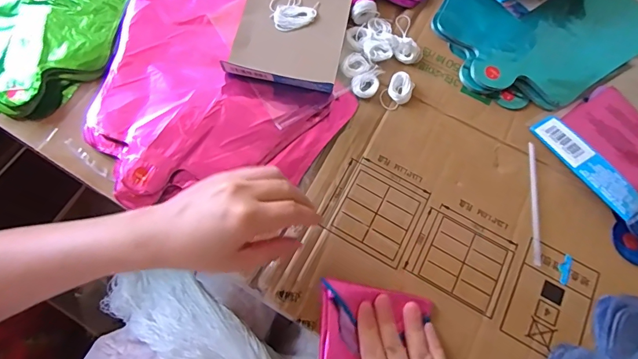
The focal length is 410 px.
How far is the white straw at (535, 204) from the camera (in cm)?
38.1
